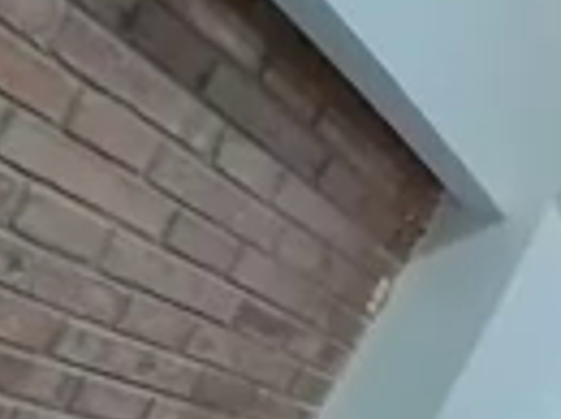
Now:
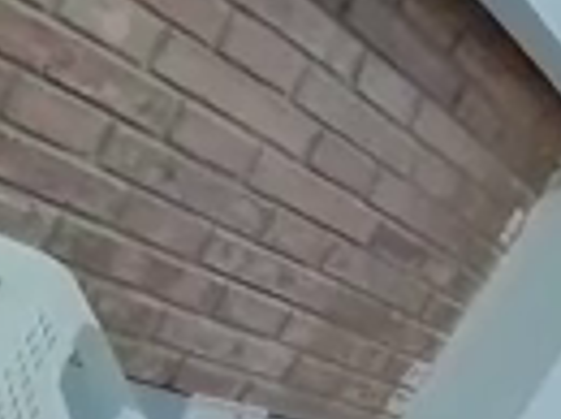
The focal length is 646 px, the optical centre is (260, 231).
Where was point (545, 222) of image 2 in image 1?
[412, 289]
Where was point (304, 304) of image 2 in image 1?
[166, 389]
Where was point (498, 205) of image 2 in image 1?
[364, 274]
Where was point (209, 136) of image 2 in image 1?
[57, 221]
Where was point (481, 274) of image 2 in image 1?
[349, 343]
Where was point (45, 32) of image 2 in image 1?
out of view
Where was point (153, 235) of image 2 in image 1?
out of view
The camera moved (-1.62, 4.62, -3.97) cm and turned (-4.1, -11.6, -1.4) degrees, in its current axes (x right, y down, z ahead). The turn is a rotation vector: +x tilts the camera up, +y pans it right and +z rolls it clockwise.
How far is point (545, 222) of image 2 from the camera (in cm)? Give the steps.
Match in image 1: (412, 289)
Lens distortion: too large to triangulate
Depth by eye ~ 104.3 cm
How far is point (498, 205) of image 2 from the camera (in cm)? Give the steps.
Match in image 1: (364, 274)
Lens distortion: too large to triangulate
Depth by eye ~ 102.7 cm
